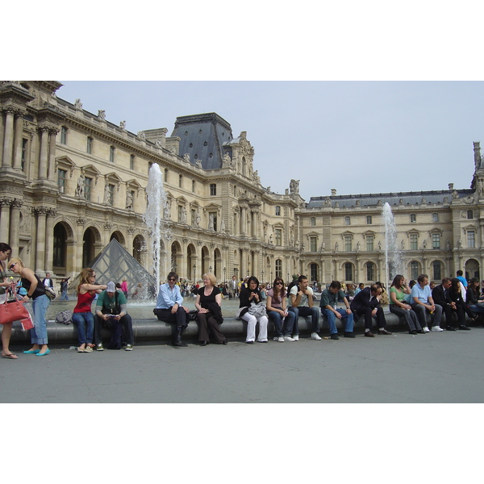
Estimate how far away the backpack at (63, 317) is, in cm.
869.5
